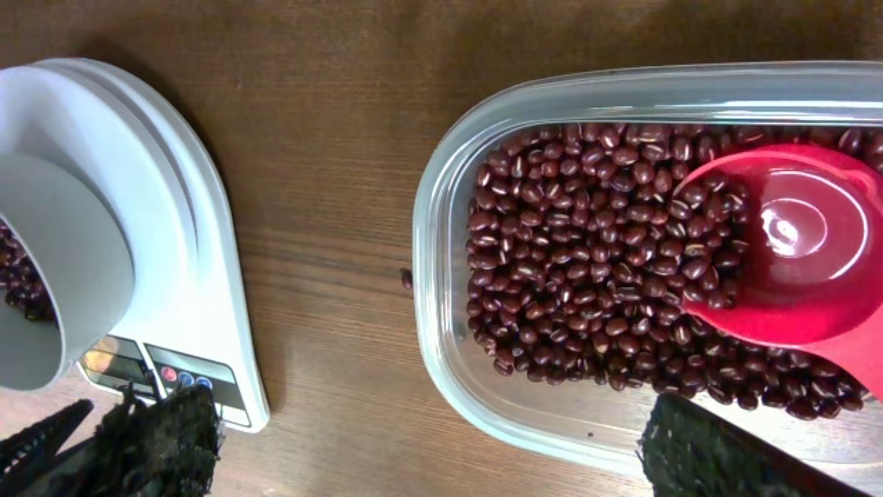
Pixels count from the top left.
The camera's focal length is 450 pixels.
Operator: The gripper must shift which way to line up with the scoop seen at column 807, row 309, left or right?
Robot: right
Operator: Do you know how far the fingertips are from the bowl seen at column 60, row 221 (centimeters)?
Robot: approx. 19.1 cm
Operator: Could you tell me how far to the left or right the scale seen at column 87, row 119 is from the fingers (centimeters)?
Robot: 16.2 cm left
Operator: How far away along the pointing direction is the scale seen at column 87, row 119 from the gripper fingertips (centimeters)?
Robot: approx. 13.7 cm
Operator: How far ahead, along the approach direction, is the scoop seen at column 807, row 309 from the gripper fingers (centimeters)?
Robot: approx. 3.9 cm
